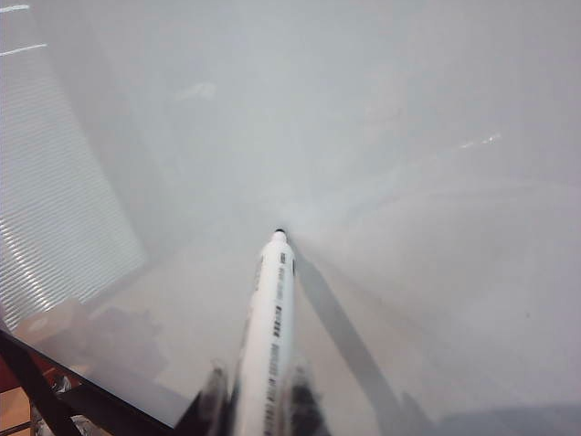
**nearer the camera? point <267, 277> or point <117, 415>**
point <267, 277>

**I'd like the distance from the camera to point <116, 381>. Report lengths in inches.**
19.9

**What's the camera's distance to point <265, 374> in inches?**
3.9

**Distance of point <256, 388> from the lens in inches?**
3.7

**Could you estimate how far point <91, 389> is from the camera in inches?**
22.6

